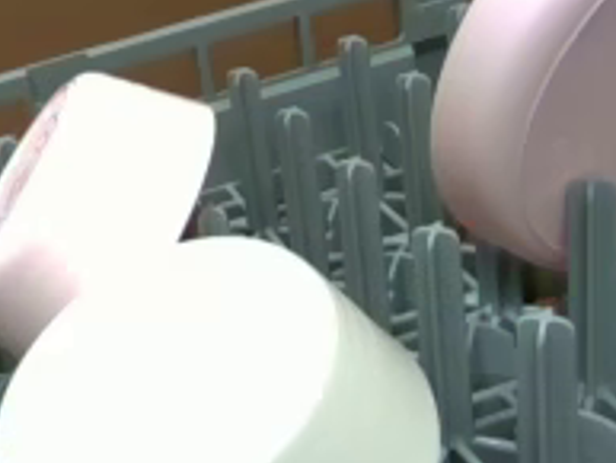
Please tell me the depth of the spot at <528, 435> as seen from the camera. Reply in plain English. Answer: The distance from the camera to the spot at <528, 435> is 11.8 in.
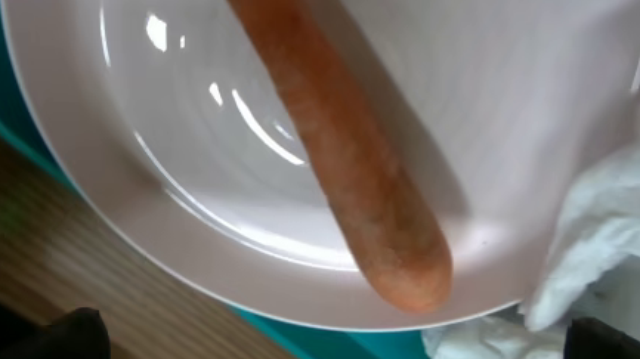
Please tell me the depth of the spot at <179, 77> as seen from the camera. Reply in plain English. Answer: The distance from the camera to the spot at <179, 77> is 5.9 in.
